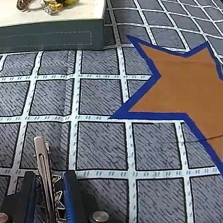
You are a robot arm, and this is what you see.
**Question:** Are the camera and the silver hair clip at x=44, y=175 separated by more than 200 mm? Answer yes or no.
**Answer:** No

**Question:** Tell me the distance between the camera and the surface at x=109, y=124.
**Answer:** Roughly 151 mm

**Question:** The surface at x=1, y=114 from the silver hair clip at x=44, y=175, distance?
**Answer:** Roughly 71 mm

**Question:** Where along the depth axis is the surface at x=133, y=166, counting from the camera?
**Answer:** Roughly 134 mm

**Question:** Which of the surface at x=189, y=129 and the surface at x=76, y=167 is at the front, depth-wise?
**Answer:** The surface at x=76, y=167

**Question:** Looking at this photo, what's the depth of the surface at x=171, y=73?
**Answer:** Roughly 188 mm

